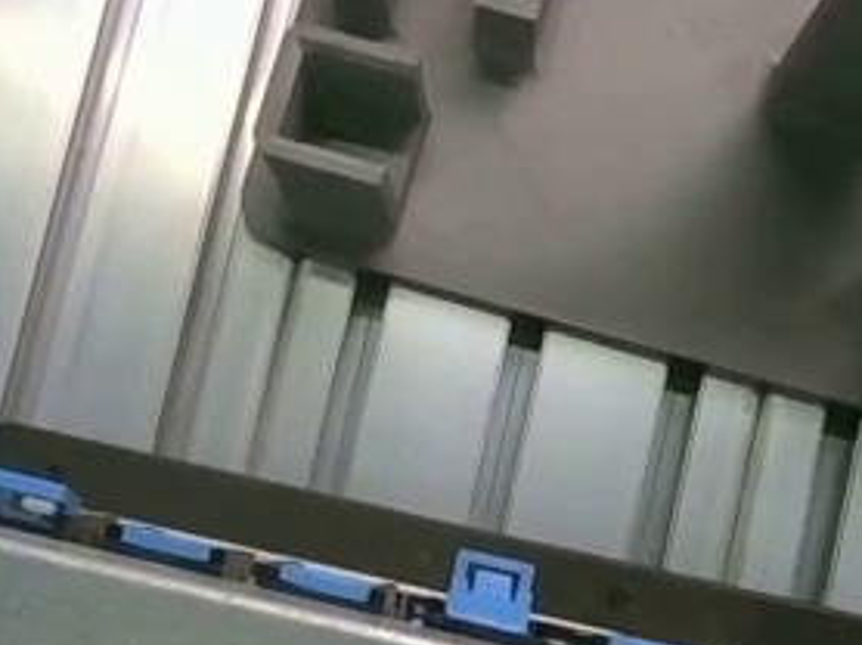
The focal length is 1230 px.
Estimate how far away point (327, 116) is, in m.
0.283
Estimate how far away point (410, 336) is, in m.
0.298
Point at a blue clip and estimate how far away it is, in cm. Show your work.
Position in the image: (491, 590)
Opposite edges: (452, 584), (531, 601)
Span in pixels = √((531 − 452)² + (601 − 584)²) = 81 px
Physical span ≈ 1.0 cm
Depth = focal length × physical span / span in pixels = 1230 × 1.0 / 81 = 15.2 cm
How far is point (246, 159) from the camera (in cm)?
30.4
